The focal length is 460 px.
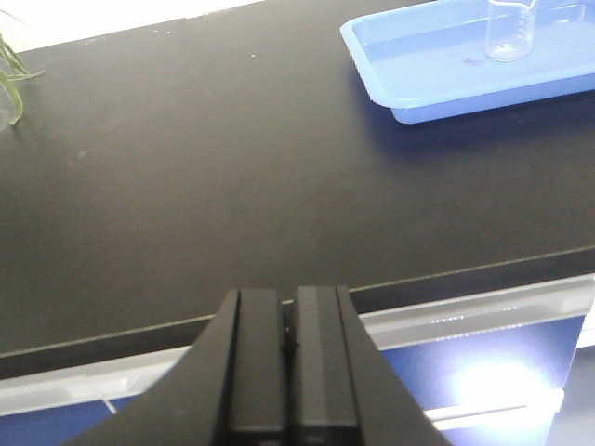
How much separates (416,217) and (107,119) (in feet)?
1.310

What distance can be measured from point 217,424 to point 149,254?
28.5 centimetres

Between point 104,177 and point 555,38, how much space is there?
49.2cm

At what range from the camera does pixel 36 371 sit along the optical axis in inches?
11.54

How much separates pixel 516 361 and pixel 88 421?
14.40 inches

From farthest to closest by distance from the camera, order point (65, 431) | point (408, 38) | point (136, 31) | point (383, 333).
point (136, 31) > point (408, 38) > point (65, 431) > point (383, 333)

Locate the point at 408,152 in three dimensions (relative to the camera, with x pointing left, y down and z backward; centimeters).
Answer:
(-9.9, -4.2, -37.5)

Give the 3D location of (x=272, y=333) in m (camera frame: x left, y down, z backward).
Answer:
(0.003, 0.027, -0.097)

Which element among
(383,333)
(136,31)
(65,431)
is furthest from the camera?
(136,31)

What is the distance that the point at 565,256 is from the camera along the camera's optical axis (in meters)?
0.270

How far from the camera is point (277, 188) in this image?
0.370 m

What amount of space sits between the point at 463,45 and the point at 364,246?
335mm

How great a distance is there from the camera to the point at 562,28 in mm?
513

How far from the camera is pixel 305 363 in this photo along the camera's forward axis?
3.36 inches

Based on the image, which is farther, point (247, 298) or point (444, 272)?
point (444, 272)

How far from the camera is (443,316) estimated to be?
0.335 m

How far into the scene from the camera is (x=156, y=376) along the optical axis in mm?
349

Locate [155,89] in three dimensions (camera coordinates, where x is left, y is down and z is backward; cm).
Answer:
(17.3, -14.9, -59.3)

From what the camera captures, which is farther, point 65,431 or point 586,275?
point 65,431

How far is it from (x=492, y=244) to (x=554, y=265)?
0.036m

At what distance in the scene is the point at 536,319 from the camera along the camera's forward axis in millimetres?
350

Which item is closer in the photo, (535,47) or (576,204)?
(576,204)

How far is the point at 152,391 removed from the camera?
0.074 m
